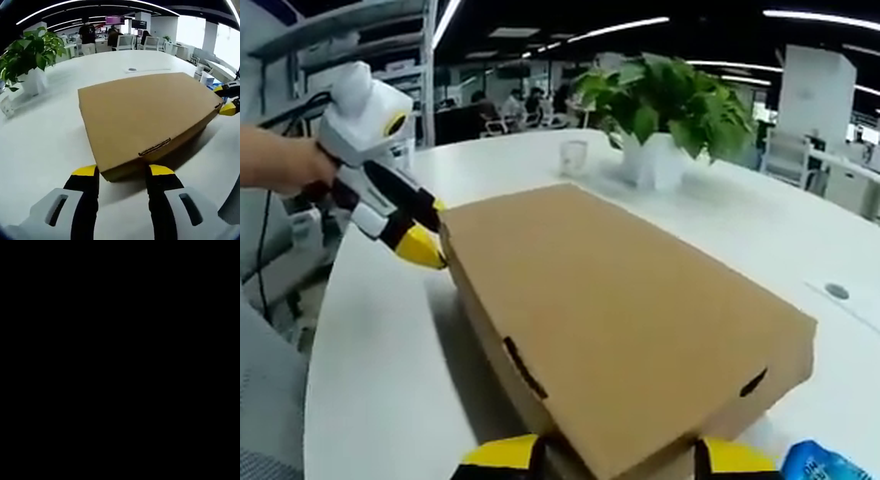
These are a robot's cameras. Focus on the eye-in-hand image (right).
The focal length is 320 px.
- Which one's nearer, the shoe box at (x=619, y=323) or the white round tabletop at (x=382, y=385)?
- the shoe box
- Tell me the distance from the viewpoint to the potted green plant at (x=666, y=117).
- 55.9 cm
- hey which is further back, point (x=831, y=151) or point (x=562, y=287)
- point (x=831, y=151)
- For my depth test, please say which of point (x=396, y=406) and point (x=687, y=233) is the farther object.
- point (x=687, y=233)
